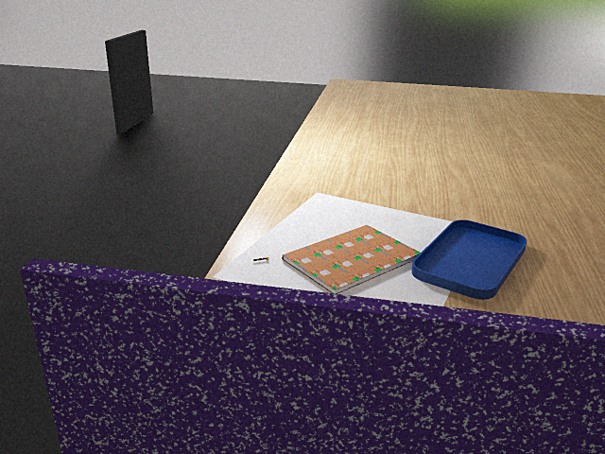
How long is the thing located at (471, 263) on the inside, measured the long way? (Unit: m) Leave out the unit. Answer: 0.239
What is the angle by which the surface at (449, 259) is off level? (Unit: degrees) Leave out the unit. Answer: 0
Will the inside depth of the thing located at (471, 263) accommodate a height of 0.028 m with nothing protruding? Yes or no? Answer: no
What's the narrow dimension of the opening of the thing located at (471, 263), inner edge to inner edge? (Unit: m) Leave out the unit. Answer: 0.140
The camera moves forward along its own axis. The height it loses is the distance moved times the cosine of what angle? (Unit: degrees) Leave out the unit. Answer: 64
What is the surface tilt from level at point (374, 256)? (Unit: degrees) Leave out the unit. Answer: 0
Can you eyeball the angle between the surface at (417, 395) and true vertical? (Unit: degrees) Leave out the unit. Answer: 0
